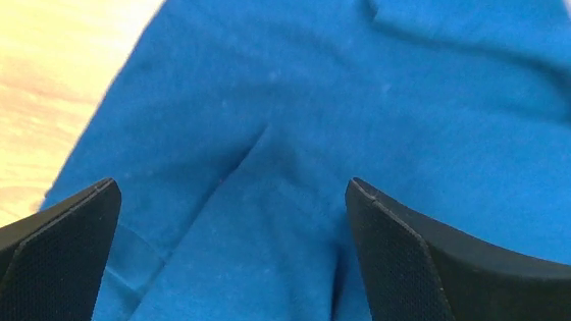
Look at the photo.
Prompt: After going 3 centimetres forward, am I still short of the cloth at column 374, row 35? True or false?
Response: true

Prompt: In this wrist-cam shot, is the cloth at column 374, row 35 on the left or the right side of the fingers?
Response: Right, I think.

